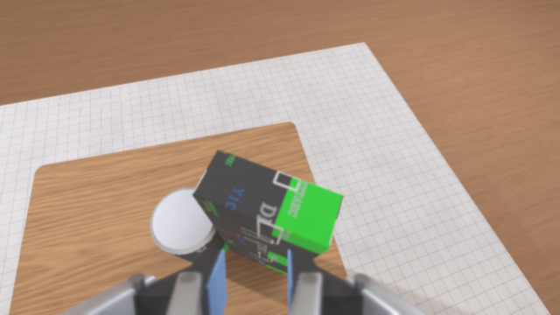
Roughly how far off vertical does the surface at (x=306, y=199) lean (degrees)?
90
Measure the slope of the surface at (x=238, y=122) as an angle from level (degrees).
0
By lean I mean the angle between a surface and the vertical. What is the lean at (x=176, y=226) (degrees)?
90
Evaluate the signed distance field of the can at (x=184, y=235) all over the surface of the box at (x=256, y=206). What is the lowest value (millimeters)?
6
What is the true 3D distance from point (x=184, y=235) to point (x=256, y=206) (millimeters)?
133
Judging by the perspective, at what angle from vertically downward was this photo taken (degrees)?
28
